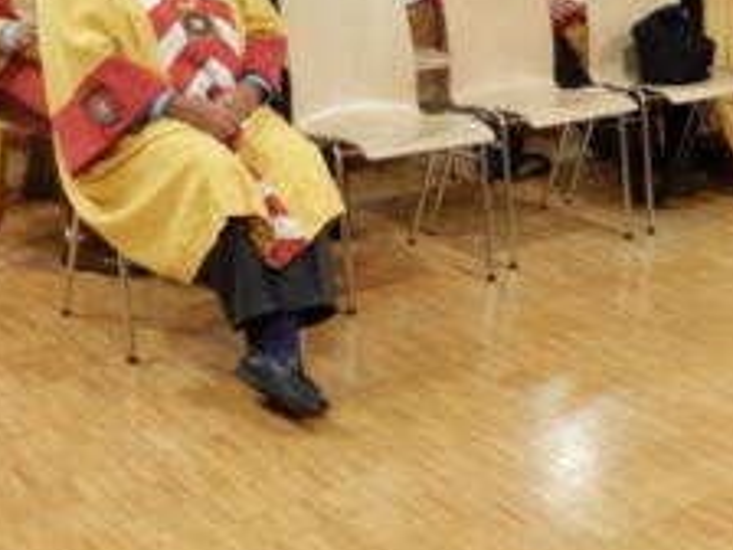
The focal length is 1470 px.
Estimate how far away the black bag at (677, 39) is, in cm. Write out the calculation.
Edge pixels: (672, 4), (672, 86)
True size ≈ 28.4 cm
Size in pixels = 86 - 4 = 82 px
Distance from the camera = focal length × true size / size in pixels = 1470 × 28.4 / 82 = 509.1 cm
